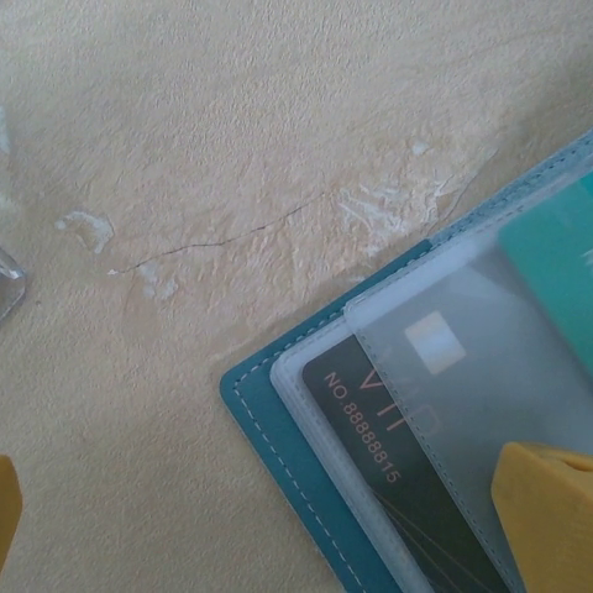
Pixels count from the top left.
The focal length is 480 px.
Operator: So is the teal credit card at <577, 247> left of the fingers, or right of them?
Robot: right
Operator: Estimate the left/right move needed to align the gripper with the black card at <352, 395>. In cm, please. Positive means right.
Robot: 2.1
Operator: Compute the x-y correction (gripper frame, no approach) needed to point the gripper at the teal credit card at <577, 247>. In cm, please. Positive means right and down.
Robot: [6.4, -3.9]
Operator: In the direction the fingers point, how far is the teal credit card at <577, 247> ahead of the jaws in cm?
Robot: 1.9
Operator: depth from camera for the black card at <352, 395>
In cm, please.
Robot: 10.0
